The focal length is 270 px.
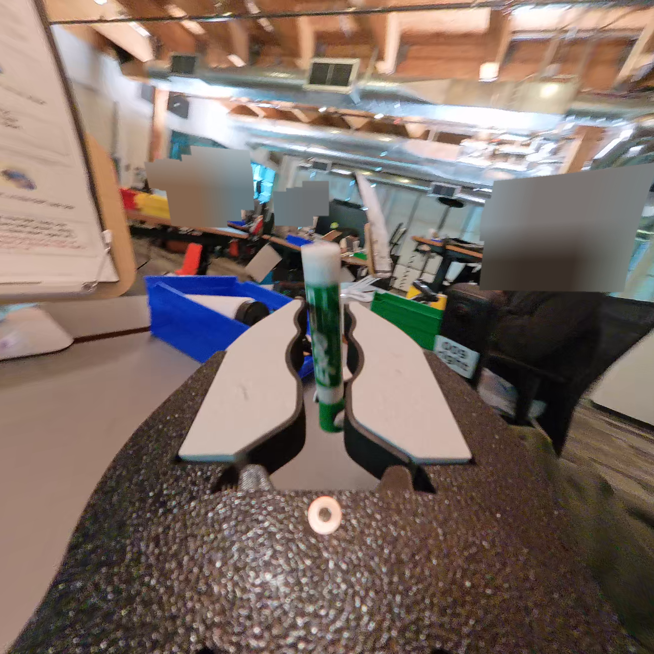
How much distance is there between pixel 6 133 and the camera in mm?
307

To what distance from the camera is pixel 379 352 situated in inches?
3.67

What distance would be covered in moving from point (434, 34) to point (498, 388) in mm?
4350

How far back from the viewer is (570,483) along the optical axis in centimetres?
26.7

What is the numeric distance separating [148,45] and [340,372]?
774.0 cm

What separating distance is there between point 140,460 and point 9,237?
40.6cm

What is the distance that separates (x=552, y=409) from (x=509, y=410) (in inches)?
5.64

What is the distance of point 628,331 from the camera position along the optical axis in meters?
0.88

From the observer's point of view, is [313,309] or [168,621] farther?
[313,309]

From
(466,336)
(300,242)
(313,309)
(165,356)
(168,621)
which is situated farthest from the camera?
(300,242)

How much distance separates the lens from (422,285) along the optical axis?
1.12 metres

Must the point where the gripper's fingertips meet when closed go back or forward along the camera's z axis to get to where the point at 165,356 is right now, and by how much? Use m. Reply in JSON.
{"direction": "forward", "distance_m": 0.294}

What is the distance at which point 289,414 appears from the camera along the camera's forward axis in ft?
0.24

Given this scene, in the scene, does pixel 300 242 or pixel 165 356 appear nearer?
pixel 165 356

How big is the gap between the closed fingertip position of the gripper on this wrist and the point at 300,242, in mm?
3457

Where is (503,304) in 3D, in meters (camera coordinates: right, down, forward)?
(0.139, -0.018, 0.217)

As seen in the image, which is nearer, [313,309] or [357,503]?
[357,503]

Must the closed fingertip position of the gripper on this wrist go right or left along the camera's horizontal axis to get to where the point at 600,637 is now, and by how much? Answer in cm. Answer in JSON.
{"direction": "right", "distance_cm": 3.9}

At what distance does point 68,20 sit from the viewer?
4.27 metres

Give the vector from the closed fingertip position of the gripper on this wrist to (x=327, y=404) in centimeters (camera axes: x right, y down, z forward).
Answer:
(0.1, 5.7, 2.3)

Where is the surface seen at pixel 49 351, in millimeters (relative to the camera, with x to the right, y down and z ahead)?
(-371, 32, 367)

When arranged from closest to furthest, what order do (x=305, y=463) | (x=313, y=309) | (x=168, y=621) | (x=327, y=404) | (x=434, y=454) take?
(x=168, y=621) < (x=434, y=454) < (x=313, y=309) < (x=327, y=404) < (x=305, y=463)

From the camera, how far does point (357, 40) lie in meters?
3.67

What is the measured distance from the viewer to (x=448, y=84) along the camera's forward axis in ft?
9.73

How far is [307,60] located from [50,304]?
5037mm

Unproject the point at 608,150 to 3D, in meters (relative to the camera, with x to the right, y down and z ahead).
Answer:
(2.777, -1.741, 2.710)

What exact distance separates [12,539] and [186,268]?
3601 millimetres
